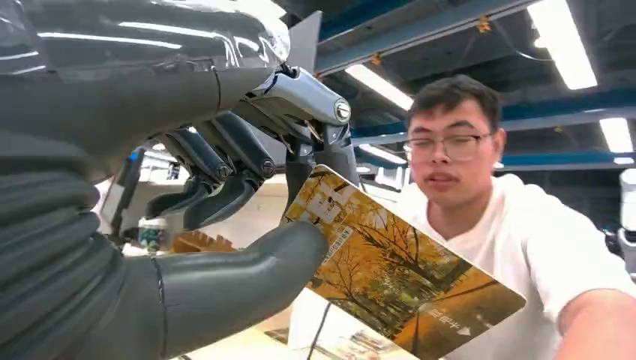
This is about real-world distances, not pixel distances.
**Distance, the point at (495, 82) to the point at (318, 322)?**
3.472 m

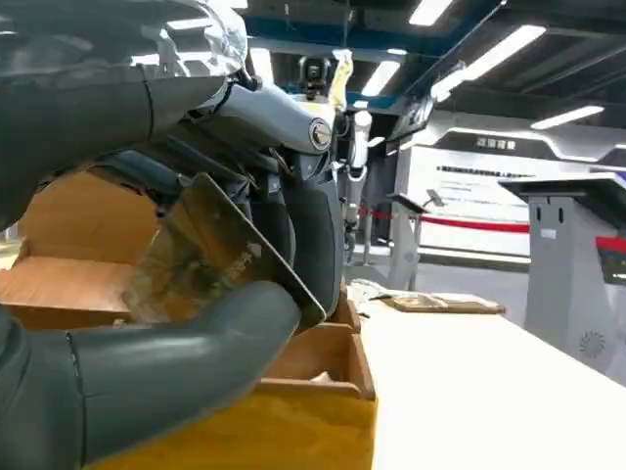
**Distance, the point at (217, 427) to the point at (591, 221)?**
1.808 m

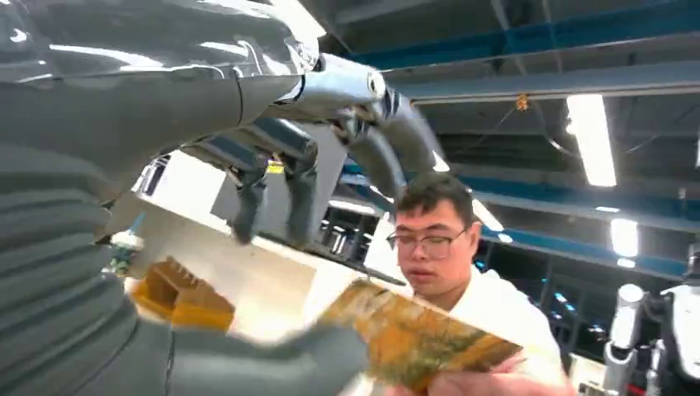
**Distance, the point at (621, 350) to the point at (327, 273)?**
1.571 m

